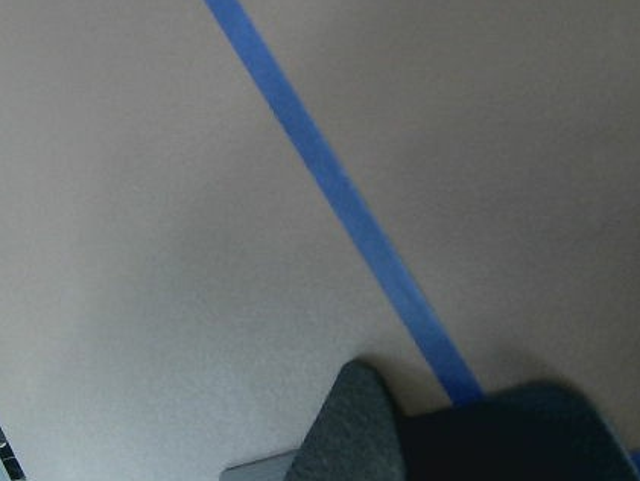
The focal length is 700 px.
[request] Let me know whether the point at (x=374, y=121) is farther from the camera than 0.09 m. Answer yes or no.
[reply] yes
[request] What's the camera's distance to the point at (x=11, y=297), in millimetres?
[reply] 379 mm.
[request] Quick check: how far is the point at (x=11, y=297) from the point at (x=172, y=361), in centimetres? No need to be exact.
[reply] My estimate is 16 cm.
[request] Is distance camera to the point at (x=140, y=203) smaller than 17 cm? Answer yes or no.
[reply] no
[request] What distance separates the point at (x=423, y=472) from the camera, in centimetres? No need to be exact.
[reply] Maybe 17 cm.
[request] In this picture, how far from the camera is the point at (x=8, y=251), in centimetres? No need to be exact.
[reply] The camera is 36 cm from the point at (x=8, y=251).
